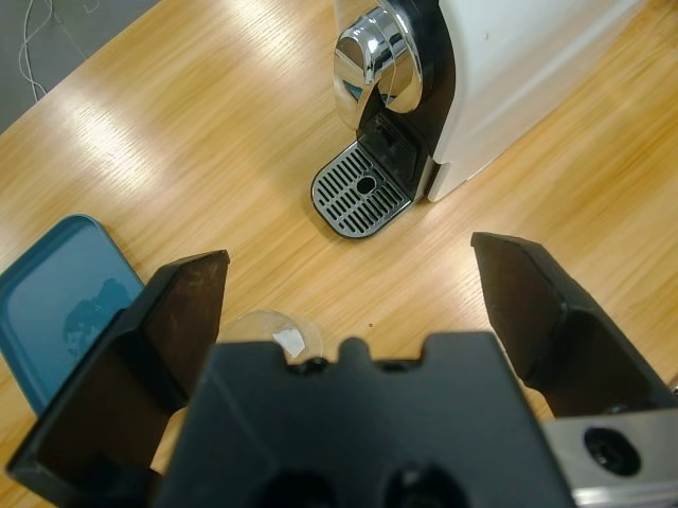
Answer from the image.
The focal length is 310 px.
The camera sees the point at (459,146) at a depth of 20.5cm.
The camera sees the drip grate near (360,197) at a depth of 30.3cm.
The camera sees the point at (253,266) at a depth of 33.0cm.
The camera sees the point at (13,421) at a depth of 33.1cm.
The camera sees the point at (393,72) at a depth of 15.6cm.
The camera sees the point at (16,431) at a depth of 32.9cm.
